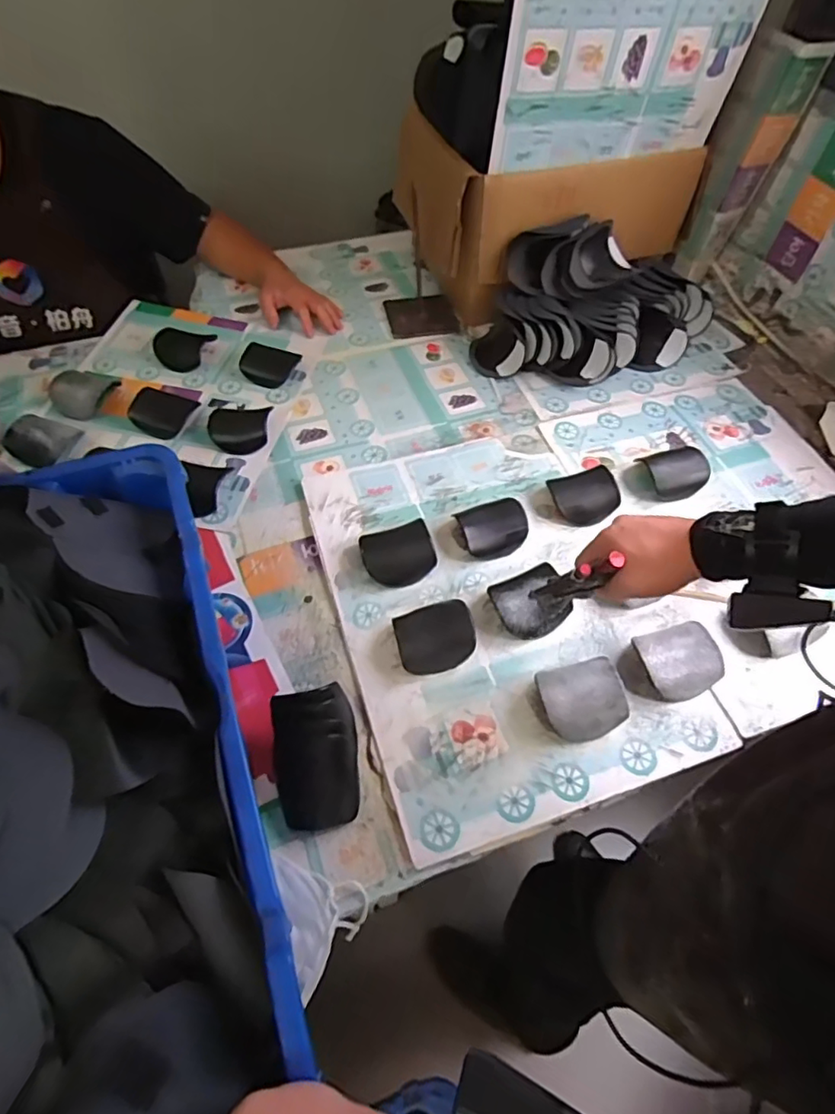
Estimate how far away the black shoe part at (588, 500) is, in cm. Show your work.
Endpoints: (554, 508), (619, 488)
Actual size ≈ 9.5 cm
Size in the image = √((619 − 554)² + (508 − 488)²) = 68 px
Focal length ≈ 570 px
Distance = focal length × actual size / size in the image = 570 × 9.5 / 68 = 79.6 cm
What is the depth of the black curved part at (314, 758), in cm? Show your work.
Endpoints: (311, 689), (321, 832)
Actual size ≈ 14.7 cm
Size in the image = √((321 − 311)² + (832 − 689)²) = 143 px
Distance = focal length × actual size / size in the image = 570 × 14.7 / 143 = 58.6 cm
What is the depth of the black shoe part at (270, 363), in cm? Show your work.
Endpoints: (239, 358), (293, 373)
Actual size ≈ 9.4 cm
Size in the image = √((293 − 239)² + (373 − 358)²) = 56 px
Distance = focal length × actual size / size in the image = 570 × 9.4 / 56 = 95.7 cm
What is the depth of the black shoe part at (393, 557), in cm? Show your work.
Endpoints: (363, 566), (432, 544)
Actual size ≈ 9.6 cm
Size in the image = √((432 − 363)² + (566 − 544)²) = 72 px
Distance = focal length × actual size / size in the image = 570 × 9.6 / 72 = 76.0 cm
